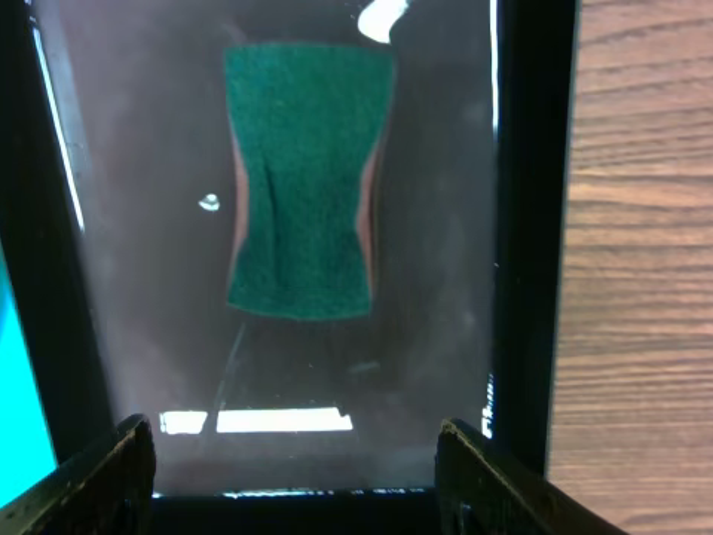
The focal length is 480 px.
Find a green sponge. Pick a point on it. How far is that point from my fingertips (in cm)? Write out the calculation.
Where the fingertips would meet: pixel (291, 442), depth ≈ 9.5 cm
Green sponge: pixel (308, 89), depth ≈ 15.6 cm
Ahead = object depth - fingertip depth = 15.6 - 9.5 = 6.1 cm
Right of the fingertips ≈ 0.5 cm
Down from the fingertips ≈ -9.2 cm
Distance = sqrt(ahead^2 + right^2 + down^2) = sqrt(6.1^2 + 0.5^2 + (-9.2)^2) = 11.0 cm
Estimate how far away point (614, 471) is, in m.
0.225
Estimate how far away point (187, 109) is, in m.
0.185
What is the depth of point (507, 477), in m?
0.068
